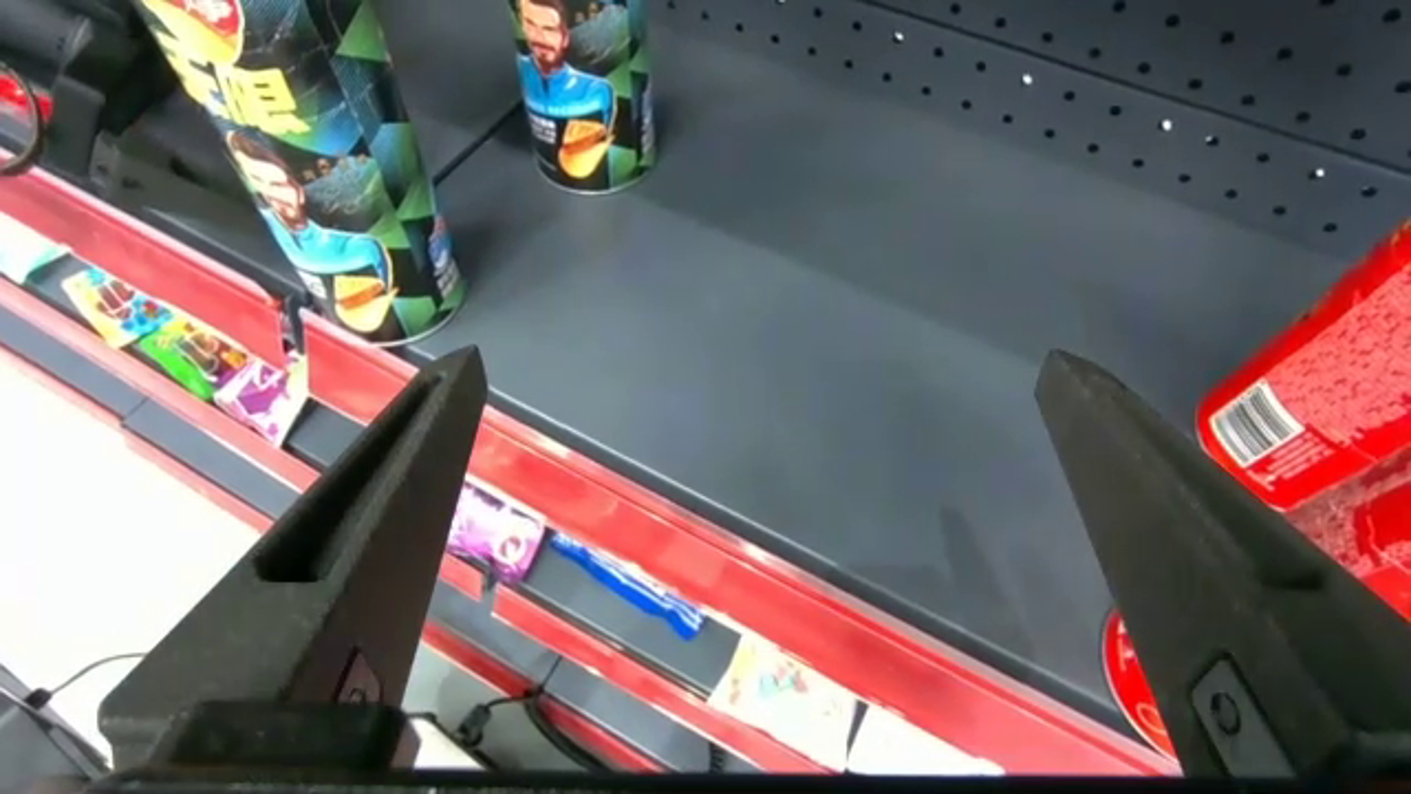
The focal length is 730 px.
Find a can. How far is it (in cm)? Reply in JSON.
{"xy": [281, 65], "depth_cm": 21.4}
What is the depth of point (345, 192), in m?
0.257
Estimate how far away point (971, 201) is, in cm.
39.5
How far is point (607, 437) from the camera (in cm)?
30.8
